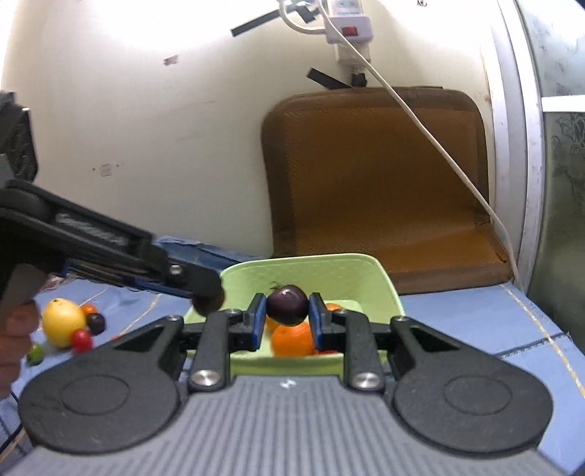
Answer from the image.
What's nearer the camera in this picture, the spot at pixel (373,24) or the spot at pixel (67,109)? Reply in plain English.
Of the spot at pixel (373,24) and the spot at pixel (67,109), the one in front from the camera's view is the spot at pixel (373,24).
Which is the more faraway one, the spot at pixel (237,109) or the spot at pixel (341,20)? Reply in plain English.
Of the spot at pixel (237,109) and the spot at pixel (341,20), the one farther from the camera is the spot at pixel (237,109).
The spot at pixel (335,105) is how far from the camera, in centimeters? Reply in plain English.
The camera sees the spot at pixel (335,105) at a depth of 36.5 cm.
